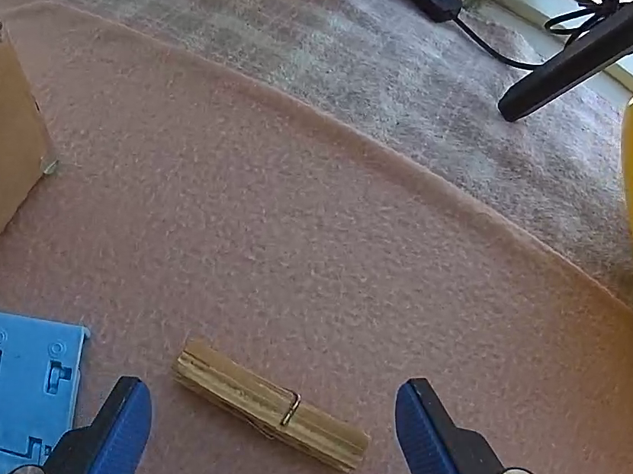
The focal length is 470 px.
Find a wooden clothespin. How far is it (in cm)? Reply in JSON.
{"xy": [275, 409], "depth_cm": 12.7}
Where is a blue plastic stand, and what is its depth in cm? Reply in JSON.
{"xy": [25, 372], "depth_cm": 12.9}
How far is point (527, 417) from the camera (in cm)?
14.3
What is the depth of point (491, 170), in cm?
19.1
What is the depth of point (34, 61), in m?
0.194
